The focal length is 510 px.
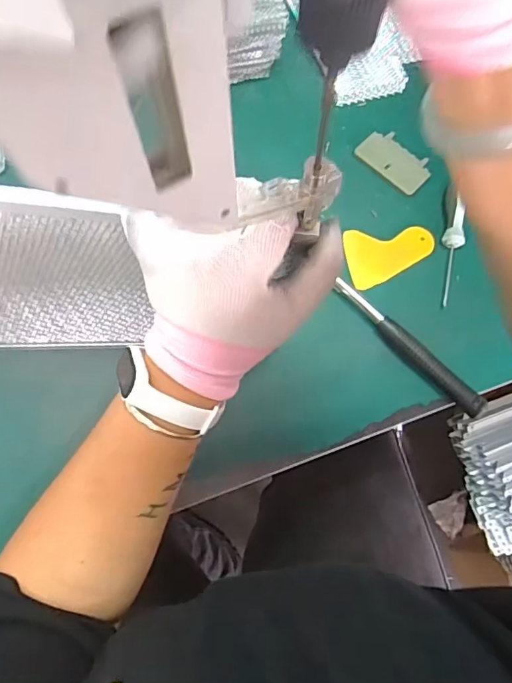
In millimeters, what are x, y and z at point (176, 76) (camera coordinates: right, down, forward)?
(-22, -73, 141)

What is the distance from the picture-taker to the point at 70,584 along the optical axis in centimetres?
31.5

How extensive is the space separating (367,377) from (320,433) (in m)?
0.075

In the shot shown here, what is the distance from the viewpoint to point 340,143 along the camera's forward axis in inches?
23.71

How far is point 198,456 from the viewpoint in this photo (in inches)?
19.39

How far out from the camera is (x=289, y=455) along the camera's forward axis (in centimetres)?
49.8

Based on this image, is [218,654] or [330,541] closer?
[218,654]

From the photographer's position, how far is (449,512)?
1174 millimetres

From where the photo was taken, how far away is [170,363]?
12.41 inches

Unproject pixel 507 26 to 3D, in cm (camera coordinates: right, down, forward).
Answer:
(7.7, -9.7, 15.8)

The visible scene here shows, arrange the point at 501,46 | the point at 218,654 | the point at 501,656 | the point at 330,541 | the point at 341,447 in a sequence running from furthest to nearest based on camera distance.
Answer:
the point at 330,541, the point at 341,447, the point at 218,654, the point at 501,656, the point at 501,46

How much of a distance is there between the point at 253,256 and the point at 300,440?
28.5cm

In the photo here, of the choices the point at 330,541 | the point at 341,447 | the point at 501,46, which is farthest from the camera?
the point at 330,541

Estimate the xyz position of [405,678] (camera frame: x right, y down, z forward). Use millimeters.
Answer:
(71, 160, 242)

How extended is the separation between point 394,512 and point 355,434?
213 millimetres

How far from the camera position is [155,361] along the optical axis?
317mm

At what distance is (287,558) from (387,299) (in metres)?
0.344

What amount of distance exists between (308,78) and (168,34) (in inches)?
22.11

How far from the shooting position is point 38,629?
1.020 ft

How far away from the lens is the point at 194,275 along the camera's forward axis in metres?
0.276

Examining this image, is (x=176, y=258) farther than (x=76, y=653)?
No

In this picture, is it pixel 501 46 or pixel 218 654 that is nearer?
pixel 501 46

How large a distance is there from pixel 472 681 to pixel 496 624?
0.044 meters
